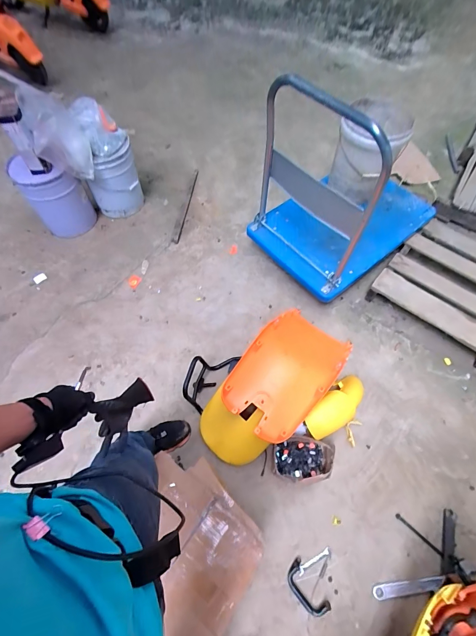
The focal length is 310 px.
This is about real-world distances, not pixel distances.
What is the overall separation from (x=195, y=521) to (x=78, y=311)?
3.363 ft

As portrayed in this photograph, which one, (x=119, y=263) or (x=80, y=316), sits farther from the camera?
(x=119, y=263)

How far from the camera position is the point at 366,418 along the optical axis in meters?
1.228

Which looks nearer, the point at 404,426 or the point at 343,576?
the point at 343,576

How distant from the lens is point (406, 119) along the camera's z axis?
131.2 centimetres

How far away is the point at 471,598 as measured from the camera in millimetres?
768

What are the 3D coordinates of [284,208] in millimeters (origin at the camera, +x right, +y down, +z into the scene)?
(230, -536, 1508)

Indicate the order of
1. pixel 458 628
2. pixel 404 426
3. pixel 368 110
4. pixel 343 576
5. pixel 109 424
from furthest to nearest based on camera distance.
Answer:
pixel 368 110 > pixel 404 426 > pixel 343 576 > pixel 458 628 > pixel 109 424

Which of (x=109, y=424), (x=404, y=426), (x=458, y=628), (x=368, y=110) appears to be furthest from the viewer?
(x=368, y=110)

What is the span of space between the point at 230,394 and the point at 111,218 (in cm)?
129.4

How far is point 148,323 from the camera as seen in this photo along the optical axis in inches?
57.02

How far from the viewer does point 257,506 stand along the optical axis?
111.3 centimetres

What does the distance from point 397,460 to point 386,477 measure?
0.247 feet

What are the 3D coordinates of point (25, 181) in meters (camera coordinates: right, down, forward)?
(-0.985, -0.630, 1.422)

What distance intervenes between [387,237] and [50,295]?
1.673 meters

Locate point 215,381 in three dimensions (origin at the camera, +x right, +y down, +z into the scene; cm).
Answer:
(-9.8, 27.0, 130.9)

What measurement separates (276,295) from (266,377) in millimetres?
549

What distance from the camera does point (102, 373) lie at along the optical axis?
132.8cm

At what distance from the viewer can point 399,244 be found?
150.1 cm

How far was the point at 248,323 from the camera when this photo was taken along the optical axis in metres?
1.425

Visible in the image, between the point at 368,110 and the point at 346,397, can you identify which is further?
the point at 368,110

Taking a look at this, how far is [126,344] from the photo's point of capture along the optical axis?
4.579ft

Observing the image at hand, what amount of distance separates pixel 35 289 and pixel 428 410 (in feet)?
6.220
